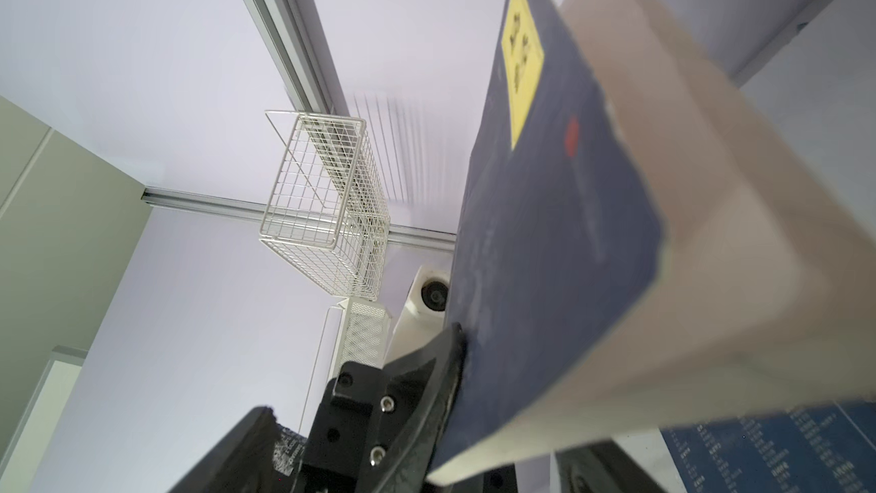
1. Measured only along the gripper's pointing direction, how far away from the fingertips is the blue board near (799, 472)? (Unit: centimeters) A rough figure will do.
4 cm
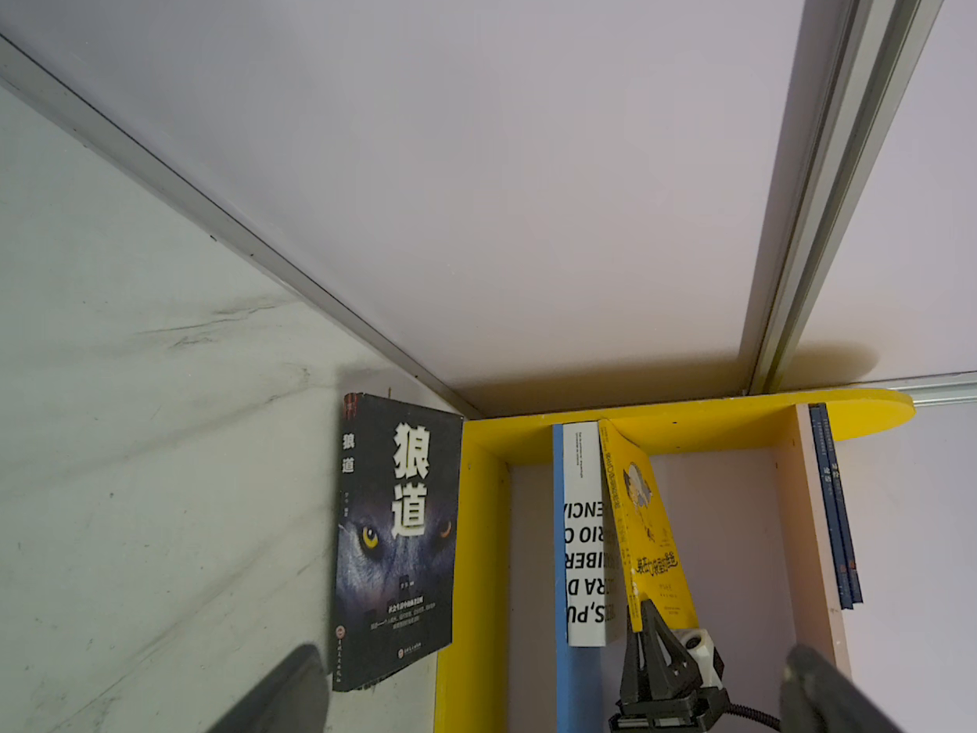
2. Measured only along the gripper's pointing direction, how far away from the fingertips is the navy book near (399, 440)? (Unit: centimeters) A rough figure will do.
33 cm
